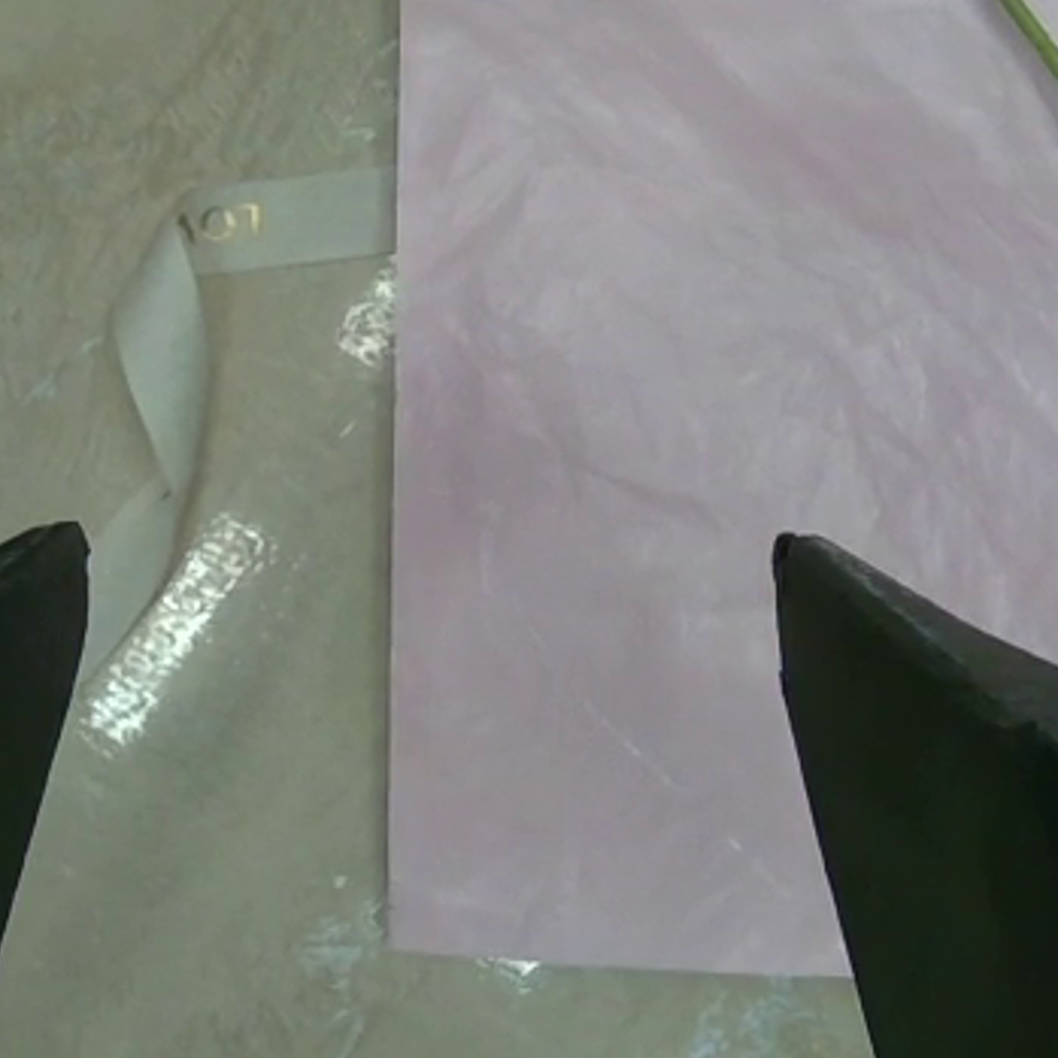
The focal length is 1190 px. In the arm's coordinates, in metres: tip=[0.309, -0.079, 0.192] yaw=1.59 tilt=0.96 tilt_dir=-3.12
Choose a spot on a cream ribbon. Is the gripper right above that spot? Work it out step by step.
Cream ribbon: pixel (186, 280)
Where the gripper would land: (457, 527)
Error right in the image ≈ -0.071 m
Error up in the image ≈ 0.064 m
Image right, in the arm's axes = (cos(yaw), sin(yaw)) = (cos(1.59), sin(1.59)) = (-0.019, 1.000)
Image up, in the arm's axes = (-sin(yaw), cos(yaw)) = (-1.000, -0.019)
Move = error right × image right + error up × image up = -0.071 × (-0.019, 1.000) + 0.064 × (-1.000, -0.019) = (-0.063, -0.072) m
New position = tip + move = (0.309, -0.079) + (-0.063, -0.072) = (0.246, -0.151) m
Distance to move = √((-0.063)² + (-0.072)²) = 0.096 m
Lined up (within 0.02 m)? 0.096 ≥ 0.02, so no
